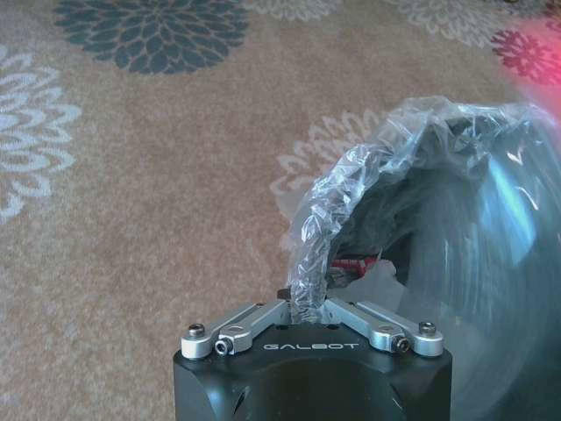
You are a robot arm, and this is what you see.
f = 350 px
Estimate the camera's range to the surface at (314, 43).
It's roughly 0.756 m from the lens.
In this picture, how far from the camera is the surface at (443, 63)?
The depth is 0.812 m.
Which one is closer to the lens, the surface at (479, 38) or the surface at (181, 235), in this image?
The surface at (181, 235) is nearer the lens.
